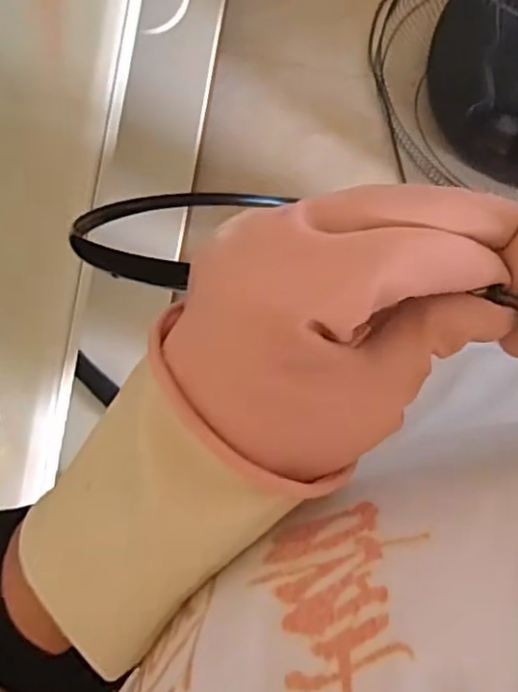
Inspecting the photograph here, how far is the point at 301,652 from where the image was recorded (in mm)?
164

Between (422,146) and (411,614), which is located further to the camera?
(422,146)

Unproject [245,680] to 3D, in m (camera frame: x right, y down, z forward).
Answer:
(-0.002, 0.077, 0.162)

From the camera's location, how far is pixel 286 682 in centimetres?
16.1

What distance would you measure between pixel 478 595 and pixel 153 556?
0.090 meters

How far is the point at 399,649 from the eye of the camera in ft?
0.519

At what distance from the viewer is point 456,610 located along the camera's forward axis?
6.46 inches

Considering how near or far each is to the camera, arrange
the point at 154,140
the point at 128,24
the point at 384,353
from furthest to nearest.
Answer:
1. the point at 154,140
2. the point at 128,24
3. the point at 384,353

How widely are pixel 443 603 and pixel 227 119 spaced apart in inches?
45.14

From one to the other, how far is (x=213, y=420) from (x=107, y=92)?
668mm

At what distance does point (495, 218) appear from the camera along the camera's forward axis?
184 mm

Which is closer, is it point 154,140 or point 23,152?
point 23,152

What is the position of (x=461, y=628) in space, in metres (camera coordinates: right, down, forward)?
(0.050, 0.068, 0.162)

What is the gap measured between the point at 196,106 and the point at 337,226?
0.930 meters

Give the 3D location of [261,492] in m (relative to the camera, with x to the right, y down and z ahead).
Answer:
(0.001, 0.038, 0.180)

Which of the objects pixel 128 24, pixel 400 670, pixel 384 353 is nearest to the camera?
pixel 400 670

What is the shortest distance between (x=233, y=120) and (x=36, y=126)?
0.505 m

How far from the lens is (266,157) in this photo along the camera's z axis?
48.90 inches

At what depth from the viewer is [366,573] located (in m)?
0.173

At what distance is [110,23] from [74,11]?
5.5 centimetres

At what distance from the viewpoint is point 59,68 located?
76.6cm

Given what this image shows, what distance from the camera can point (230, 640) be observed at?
16.9cm

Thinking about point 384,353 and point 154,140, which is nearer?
point 384,353
